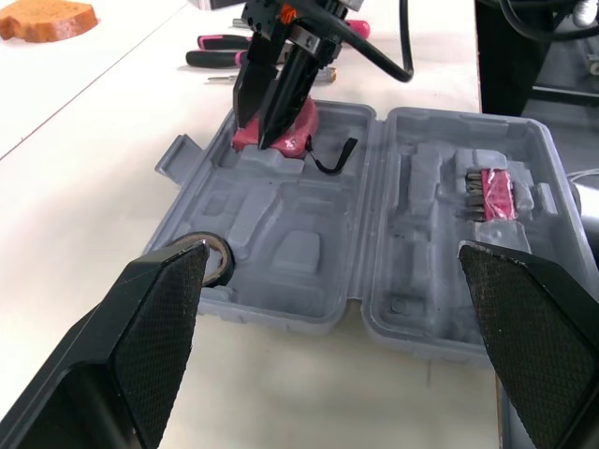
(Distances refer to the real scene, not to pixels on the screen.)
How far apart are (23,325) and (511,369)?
238mm

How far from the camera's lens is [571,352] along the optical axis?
0.061 meters

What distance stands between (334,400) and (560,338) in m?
0.130

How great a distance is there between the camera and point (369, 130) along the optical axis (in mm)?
282

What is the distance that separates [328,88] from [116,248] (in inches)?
9.42

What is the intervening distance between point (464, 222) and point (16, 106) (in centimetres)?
42.9

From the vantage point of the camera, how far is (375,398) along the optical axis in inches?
6.81

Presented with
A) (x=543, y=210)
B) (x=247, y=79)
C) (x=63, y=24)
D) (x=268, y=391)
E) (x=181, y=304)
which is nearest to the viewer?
(x=181, y=304)

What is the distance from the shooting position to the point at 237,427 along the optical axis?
0.547ft

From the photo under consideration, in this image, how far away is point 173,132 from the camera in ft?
1.047

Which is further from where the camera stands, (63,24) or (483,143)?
(63,24)

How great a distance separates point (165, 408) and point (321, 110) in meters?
0.266

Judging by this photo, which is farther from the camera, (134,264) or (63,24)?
(63,24)

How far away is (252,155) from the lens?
273mm

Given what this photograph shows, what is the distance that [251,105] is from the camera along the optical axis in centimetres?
27.6

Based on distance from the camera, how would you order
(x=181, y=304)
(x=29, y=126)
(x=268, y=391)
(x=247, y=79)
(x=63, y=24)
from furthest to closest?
(x=63, y=24) > (x=29, y=126) > (x=247, y=79) > (x=268, y=391) > (x=181, y=304)

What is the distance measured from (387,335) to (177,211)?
0.498ft

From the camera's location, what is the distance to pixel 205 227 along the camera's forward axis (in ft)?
0.780

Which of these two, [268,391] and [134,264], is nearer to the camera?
[134,264]

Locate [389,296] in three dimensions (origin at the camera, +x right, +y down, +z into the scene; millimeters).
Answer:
(48, 39, 199)

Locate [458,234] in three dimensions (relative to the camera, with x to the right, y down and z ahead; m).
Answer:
(0.098, 0.006, 0.229)

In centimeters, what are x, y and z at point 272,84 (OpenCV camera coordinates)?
(-2.0, -10.0, 26.6)

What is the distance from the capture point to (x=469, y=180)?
0.255 metres
